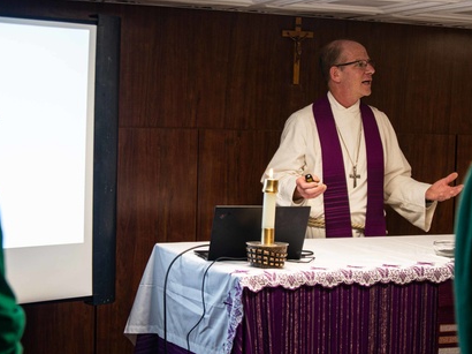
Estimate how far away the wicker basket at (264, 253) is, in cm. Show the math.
Edges: (247, 254), (287, 256)
Physical span ≈ 15.0 cm
Span in the image = sqrt((287 - 247)^2 + (256 - 254)^2) = 40 px
Focal length ≈ 840 px
Depth = focal length * physical span / span in the image = 840 * 15.0 / 40 = 315.0 cm
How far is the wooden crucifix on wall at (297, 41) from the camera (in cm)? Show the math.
Edges: (285, 29), (297, 86)
Physical span ≈ 33.2 cm
Span in the image = sqrt((297 - 285)^2 + (86 - 29)^2) = 58 px
Depth = focal length * physical span / span in the image = 840 * 33.2 / 58 = 480.8 cm
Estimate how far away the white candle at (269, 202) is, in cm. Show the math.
Edges: (271, 168), (267, 245)
Physical span ≈ 28.6 cm
Span in the image = sqrt((271 - 267)^2 + (245 - 168)^2) = 77 px
Depth = focal length * physical span / span in the image = 840 * 28.6 / 77 = 312.0 cm
